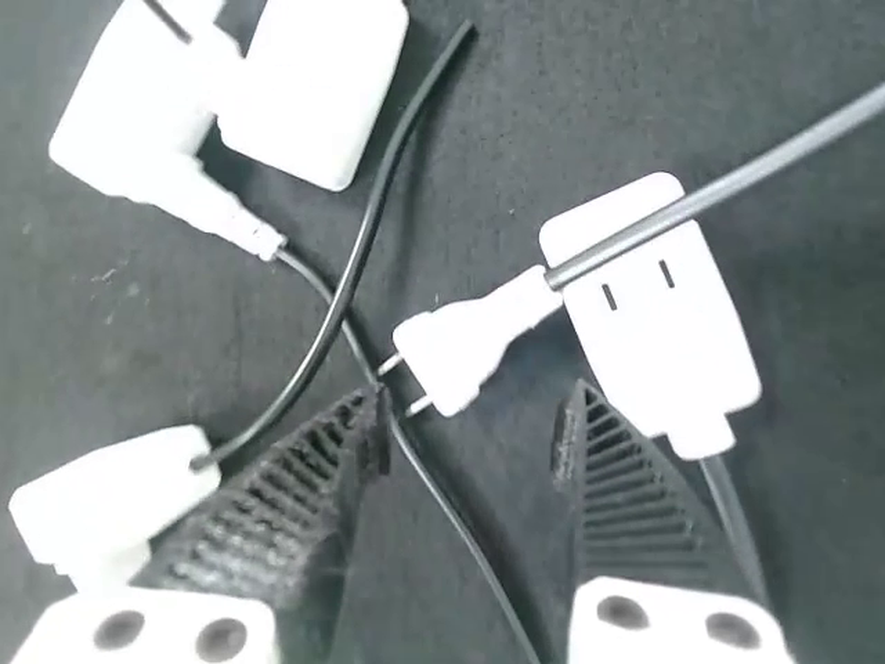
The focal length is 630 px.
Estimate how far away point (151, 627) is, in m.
0.072
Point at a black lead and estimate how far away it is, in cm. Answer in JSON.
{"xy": [347, 296], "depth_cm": 16.0}
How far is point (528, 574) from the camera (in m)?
0.158
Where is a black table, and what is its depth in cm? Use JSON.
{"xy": [692, 83], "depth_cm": 14.0}
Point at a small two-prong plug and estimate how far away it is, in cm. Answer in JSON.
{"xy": [459, 353], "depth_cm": 14.1}
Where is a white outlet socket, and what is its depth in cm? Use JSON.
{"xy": [650, 311], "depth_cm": 12.8}
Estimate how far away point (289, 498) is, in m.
0.096
